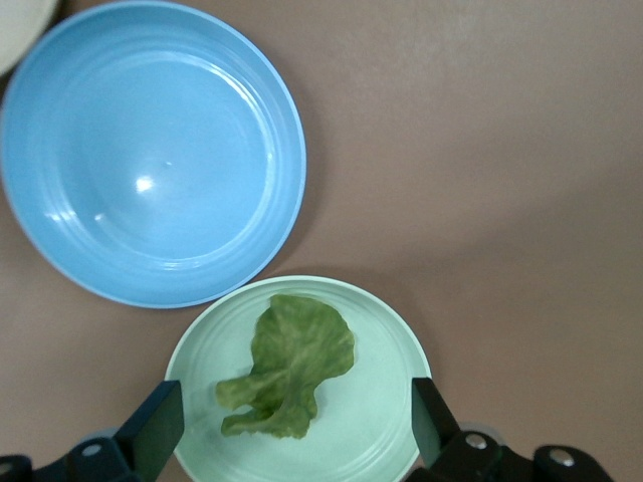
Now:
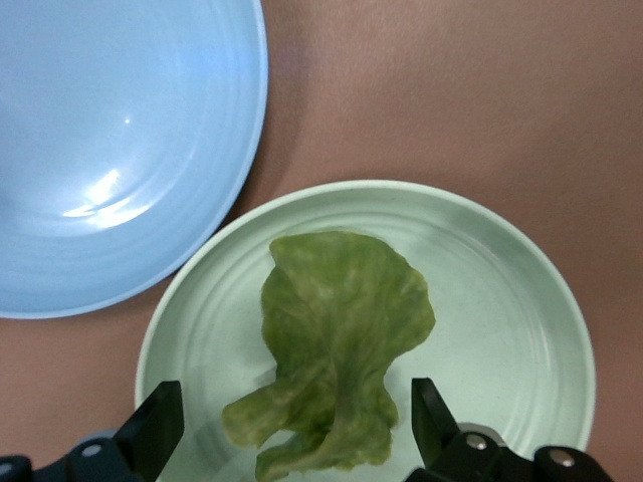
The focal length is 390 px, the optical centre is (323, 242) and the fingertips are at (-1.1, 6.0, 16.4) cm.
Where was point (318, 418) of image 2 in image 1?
[270, 403]
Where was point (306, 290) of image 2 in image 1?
[285, 329]
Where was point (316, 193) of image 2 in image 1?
[304, 279]
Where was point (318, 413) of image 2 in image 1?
[271, 400]
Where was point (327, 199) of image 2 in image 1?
[310, 281]
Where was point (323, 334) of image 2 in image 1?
[288, 356]
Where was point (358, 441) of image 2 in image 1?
[290, 420]
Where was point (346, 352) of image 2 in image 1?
[298, 370]
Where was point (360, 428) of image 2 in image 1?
[293, 413]
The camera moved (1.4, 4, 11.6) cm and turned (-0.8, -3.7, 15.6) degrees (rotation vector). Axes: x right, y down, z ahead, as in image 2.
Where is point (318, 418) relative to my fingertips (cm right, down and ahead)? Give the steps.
Same point in image 1: (270, 403)
Lens distortion: small
With the camera's turn undone = (270, 403) rotated by (0.8, 3.7, -15.6) degrees = (339, 401)
Disparity in x = 339 - 318 = 21 px
Pixels from centre = 339 - 323 = 16 px
Depth = (focal length * move right - pixels from centre * move ahead) / disparity = (390 * 1.4 - 16 * 11.6) / 21 = (546 - 185.6) / 21 = 360.4 / 21 = 17.2 cm
Right of the camera = (x - centre x) * depth / focal length = (318 - 323) * 17.2 / 390 = -0.2 cm
Down from the camera = (y - centre y) * depth / focal length = (418 - 242) * 17.2 / 390 = 7.8 cm
From the fingertips = (right, down, depth) - fingertips = (-0.2, 7.8, 17.2) - (-1.1, 6.0, 16.4) = (0.9, 1.8, 0.8) cm
Between the fingers? no
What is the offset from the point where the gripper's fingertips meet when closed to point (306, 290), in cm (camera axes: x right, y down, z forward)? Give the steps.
Same point in image 1: (285, 329)
Lens distortion: small
With the camera's turn undone = (285, 329) rotated by (0.8, 3.7, -15.6) degrees = (334, 327)
Disparity in y = 327 - 290 = 37 px
Pixels from centre = 327 - 242 = 85 px
Depth = (focal length * move down - pixels from centre * move ahead) / disparity = (390 * 4 - 85 * 11.6) / 37 = (1560 - 986) / 37 = 574 / 37 = 15.5 cm
Right of the camera = (x - centre x) * depth / focal length = (306 - 323) * 15.5 / 390 = -0.7 cm
Down from the camera = (y - centre y) * depth / focal length = (290 - 242) * 15.5 / 390 = 1.9 cm
From the fingertips = (right, down, depth) - fingertips = (-0.7, 1.9, 15.5) - (-1.1, 6.0, 16.4) = (0.4, -4.1, -0.9) cm
Between the fingers? no
